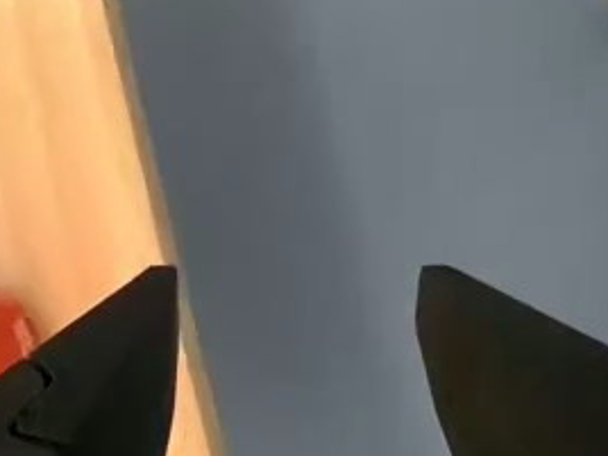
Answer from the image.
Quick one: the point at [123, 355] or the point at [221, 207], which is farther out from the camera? point at [221, 207]
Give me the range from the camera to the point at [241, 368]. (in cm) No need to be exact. 43
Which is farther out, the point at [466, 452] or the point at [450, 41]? point at [450, 41]
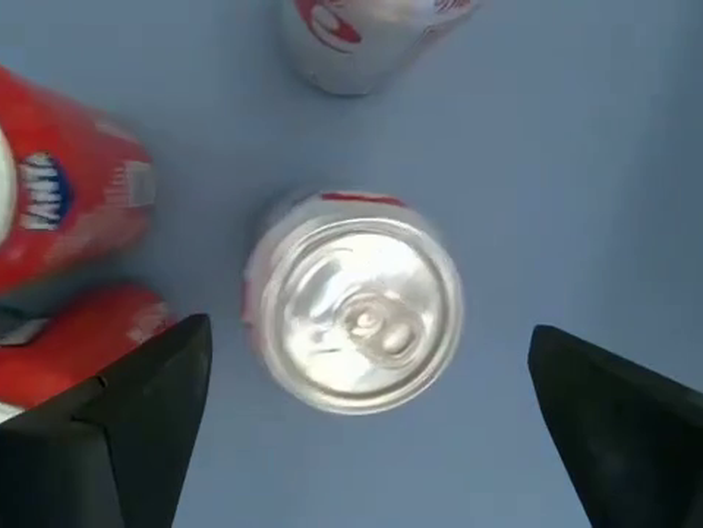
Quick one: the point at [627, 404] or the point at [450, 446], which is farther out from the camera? point at [450, 446]
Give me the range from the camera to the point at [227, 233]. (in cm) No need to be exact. 22
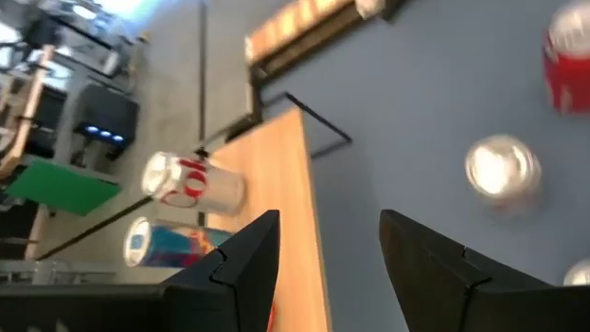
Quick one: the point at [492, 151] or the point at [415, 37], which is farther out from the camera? point at [415, 37]
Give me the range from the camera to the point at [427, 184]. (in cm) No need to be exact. 43
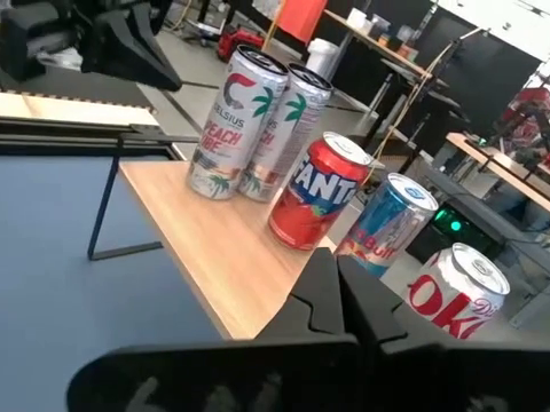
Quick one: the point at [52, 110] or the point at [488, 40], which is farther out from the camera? point at [488, 40]
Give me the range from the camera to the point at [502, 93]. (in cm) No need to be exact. 278
